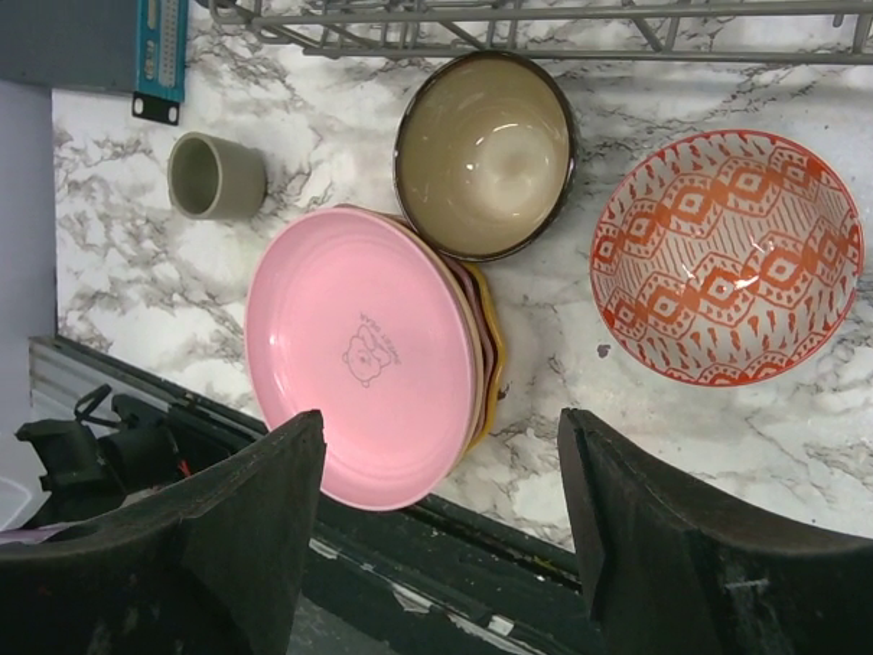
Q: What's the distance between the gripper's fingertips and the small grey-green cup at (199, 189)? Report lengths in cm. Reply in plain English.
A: The small grey-green cup at (199, 189) lies roughly 41.6 cm from the fingertips.
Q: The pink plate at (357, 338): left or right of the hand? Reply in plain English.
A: Relative to the end effector, the pink plate at (357, 338) falls on the left.
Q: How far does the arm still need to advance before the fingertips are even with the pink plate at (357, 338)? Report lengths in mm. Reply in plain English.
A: Only counting the approach direction, the pink plate at (357, 338) is forward of the fingertip plane by 176 mm.
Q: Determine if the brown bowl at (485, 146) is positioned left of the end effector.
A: No
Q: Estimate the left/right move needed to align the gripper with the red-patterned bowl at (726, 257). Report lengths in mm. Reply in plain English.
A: The left/right displacement of the red-patterned bowl at (726, 257) relative to the tool tip is 146 mm to the right.
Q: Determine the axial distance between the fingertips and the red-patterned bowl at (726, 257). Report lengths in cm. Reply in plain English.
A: Along the gripper's pointing direction, the red-patterned bowl at (726, 257) lies ahead of the fingertips by 15.1 cm.
